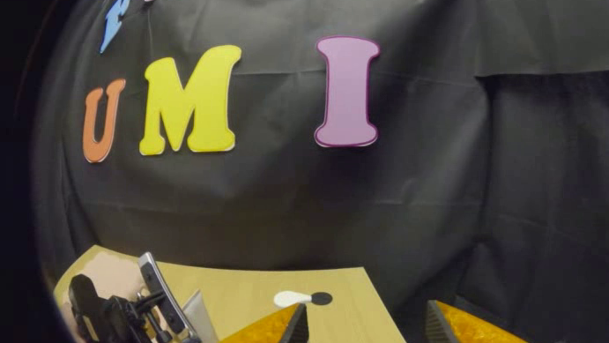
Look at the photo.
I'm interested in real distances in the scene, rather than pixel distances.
As the crow flies, the point at 354,46 to the point at 155,84 is 593 millimetres.
Relative to the camera, the point at 155,84 sits at a depth of 717 millimetres.
Seen from the camera, the point at 360,331 lies at a depth of 460 millimetres.
The point at 378,46 sits 684 millimetres from the camera.
Along the camera's viewing axis, the point at 354,46 is 669 millimetres out.
The point at 236,100 has a depth from the camera of 703 millimetres.
The point at 498,318 sits 632 millimetres from the camera.
Along the camera's viewing axis, the point at 315,36 is 686 millimetres out.
